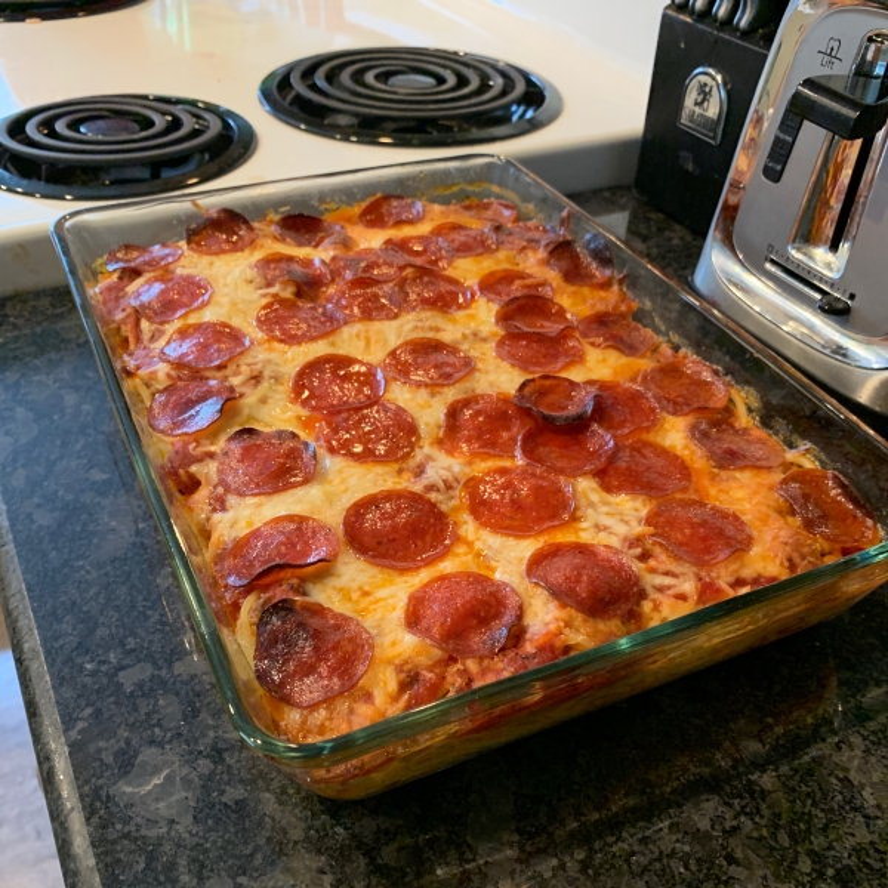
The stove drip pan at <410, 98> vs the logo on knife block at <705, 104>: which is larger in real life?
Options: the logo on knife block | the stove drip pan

the stove drip pan

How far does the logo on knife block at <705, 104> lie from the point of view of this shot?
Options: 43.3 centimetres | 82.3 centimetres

82.3 centimetres

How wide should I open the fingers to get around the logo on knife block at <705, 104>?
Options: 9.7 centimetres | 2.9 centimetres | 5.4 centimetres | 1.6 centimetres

2.9 centimetres

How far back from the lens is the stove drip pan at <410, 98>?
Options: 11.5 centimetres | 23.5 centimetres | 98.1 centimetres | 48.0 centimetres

98.1 centimetres

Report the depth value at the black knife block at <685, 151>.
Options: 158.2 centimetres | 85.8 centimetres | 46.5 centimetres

85.8 centimetres

